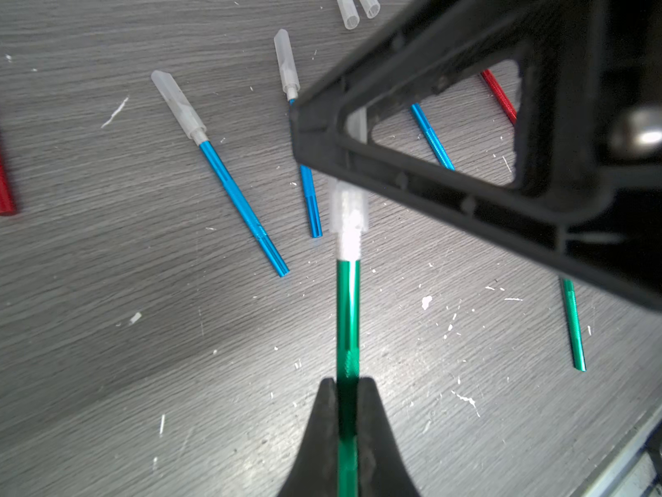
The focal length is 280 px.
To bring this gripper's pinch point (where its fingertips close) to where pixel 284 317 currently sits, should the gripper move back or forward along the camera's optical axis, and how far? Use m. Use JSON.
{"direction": "forward", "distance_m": 0.088}

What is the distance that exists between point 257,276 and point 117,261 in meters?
0.08

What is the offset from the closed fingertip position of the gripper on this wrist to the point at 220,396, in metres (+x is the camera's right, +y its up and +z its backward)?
(-0.069, -0.034, -0.073)

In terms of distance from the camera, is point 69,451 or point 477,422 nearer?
point 69,451

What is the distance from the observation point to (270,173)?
0.19 meters

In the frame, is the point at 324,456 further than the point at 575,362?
No

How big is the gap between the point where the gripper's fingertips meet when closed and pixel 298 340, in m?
0.09

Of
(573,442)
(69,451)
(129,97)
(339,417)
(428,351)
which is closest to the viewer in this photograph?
(339,417)

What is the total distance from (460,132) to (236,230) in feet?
0.69

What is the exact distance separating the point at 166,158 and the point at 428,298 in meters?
0.20

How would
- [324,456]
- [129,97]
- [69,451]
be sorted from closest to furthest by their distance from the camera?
[324,456], [69,451], [129,97]

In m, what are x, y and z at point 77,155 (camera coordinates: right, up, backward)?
(-0.144, 0.050, -0.164)

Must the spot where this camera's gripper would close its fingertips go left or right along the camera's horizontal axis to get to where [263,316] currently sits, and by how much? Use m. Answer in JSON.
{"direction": "left", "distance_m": 0.047}

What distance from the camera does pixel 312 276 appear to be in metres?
0.19

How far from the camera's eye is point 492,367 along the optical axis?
0.23 metres

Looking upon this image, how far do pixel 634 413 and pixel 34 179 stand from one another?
0.51 meters

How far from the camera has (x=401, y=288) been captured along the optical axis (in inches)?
8.29

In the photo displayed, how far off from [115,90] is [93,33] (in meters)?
0.04

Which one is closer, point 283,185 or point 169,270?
point 169,270

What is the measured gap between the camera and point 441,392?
0.21m

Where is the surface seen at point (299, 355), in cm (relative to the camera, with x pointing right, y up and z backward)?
(-2.0, -6.5, -18.5)

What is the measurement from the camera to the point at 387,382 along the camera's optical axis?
0.654 feet

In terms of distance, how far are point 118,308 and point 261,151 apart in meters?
0.12

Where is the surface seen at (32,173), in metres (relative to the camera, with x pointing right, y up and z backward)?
(-0.162, 0.039, -0.157)

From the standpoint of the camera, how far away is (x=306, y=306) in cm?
18.9

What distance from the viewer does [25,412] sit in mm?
146

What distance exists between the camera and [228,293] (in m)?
0.18
